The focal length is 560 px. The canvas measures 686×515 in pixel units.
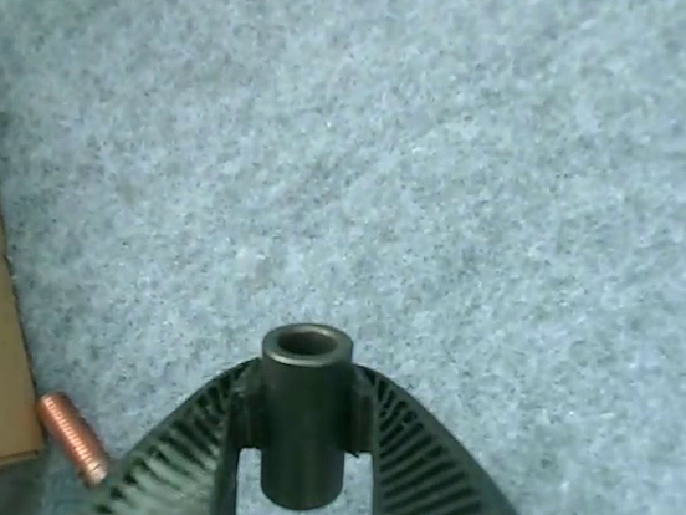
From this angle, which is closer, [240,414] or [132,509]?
[132,509]

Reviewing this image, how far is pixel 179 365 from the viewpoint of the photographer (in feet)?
0.56

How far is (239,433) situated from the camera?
0.10 metres

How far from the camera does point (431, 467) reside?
0.09 metres

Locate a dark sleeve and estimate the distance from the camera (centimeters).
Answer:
[302,445], 10.7 centimeters

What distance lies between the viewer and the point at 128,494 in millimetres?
79

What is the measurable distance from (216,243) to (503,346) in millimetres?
91

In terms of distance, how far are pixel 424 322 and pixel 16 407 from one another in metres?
0.12

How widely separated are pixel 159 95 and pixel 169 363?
0.294 feet

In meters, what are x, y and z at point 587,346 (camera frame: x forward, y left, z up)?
(0.148, -0.064, -0.023)

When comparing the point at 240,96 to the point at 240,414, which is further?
the point at 240,96

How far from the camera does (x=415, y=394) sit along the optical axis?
0.15 meters

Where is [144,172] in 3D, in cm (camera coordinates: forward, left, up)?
(18.6, 6.5, 2.8)

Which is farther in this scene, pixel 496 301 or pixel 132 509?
pixel 496 301

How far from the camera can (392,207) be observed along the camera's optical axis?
0.545 feet

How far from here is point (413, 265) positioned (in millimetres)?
161

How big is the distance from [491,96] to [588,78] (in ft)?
0.09

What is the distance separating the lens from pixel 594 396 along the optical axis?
0.15 metres
